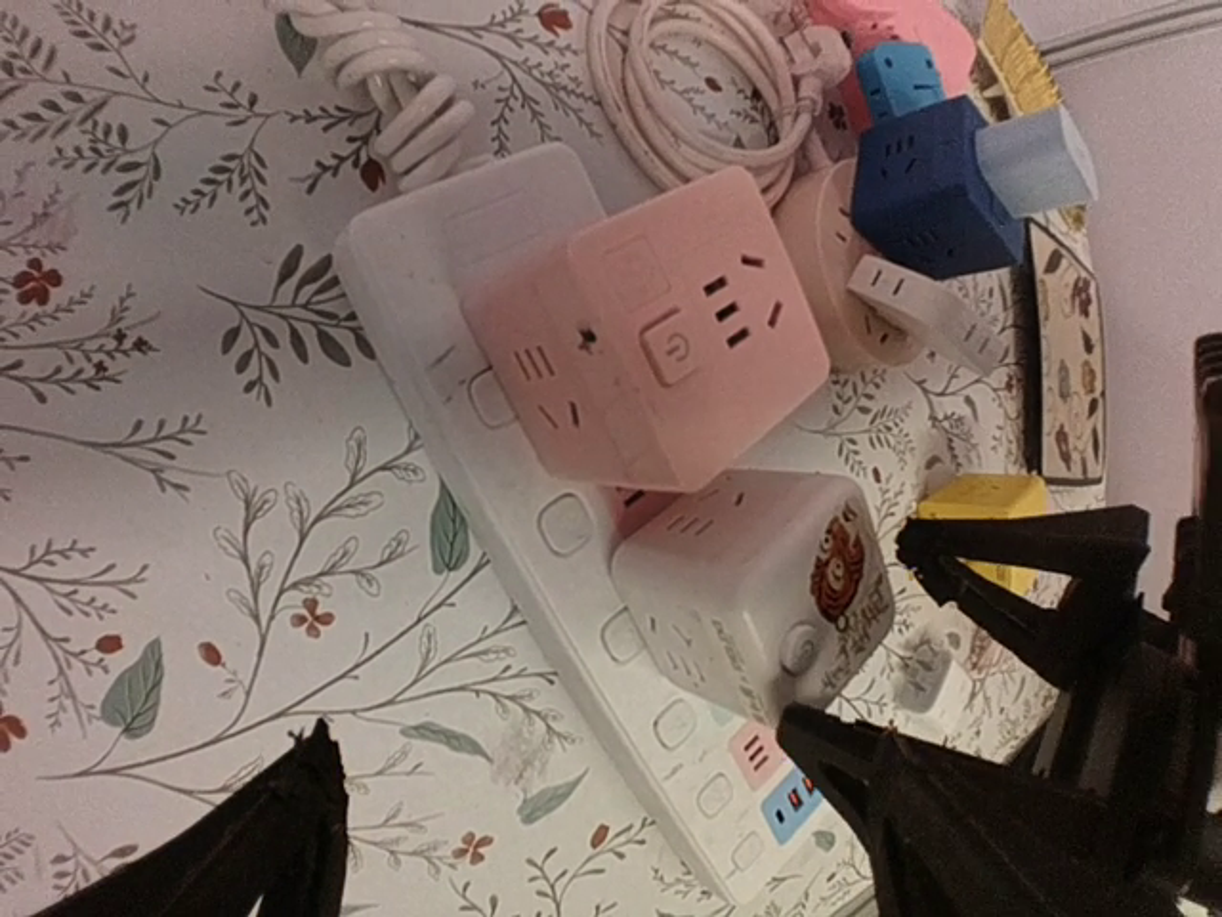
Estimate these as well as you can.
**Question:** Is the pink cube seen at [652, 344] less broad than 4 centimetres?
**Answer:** No

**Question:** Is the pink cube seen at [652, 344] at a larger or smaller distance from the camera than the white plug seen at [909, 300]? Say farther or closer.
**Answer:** closer

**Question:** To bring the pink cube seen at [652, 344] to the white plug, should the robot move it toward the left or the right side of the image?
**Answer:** right

